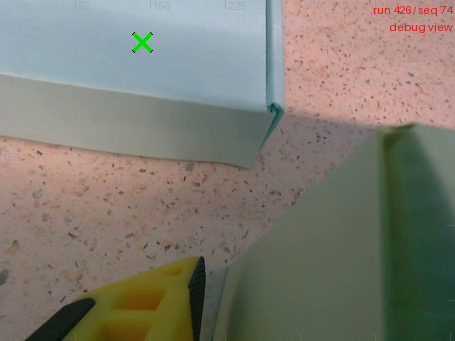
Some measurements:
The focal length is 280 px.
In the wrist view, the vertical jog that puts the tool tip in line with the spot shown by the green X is 68 mm up.
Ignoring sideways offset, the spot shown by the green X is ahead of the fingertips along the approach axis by 51 mm.
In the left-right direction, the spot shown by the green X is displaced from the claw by 36 mm to the left.
